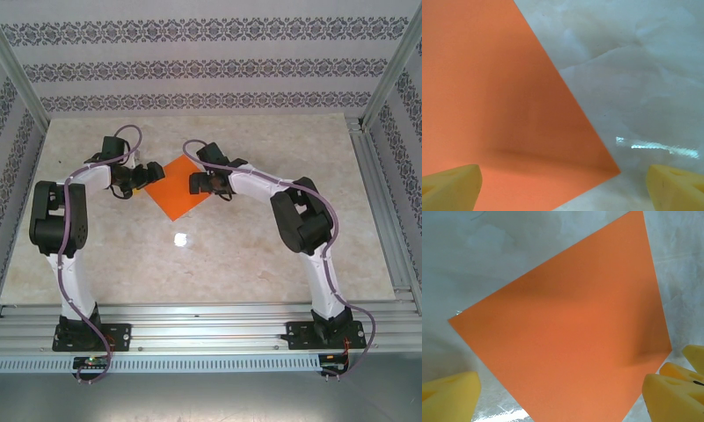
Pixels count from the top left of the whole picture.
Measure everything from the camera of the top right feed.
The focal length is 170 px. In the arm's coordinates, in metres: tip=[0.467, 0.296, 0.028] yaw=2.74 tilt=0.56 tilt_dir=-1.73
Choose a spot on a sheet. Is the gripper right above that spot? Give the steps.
Sheet: at (497, 110)
Where the gripper would land: (567, 165)
Offset right in the image ~ -0.048 m
Offset up in the image ~ 0.036 m
Image right, in the arm's axes = (cos(yaw), sin(yaw)) = (cos(2.74), sin(2.74)) = (-0.920, 0.391)
Image up, in the arm's axes = (-sin(yaw), cos(yaw)) = (-0.391, -0.920)
Move = offset right * image right + offset up * image up = -0.048 * (-0.920, 0.391) + 0.036 * (-0.391, -0.920) = (0.030, -0.052) m
New position = tip + move = (0.467, 0.296) + (0.030, -0.052) = (0.497, 0.244) m
Length of the move = sqrt(0.030**2 + (-0.052)**2) = 0.060 m
Lined up (within 0.02 m)? 0.060 >= 0.02, so no
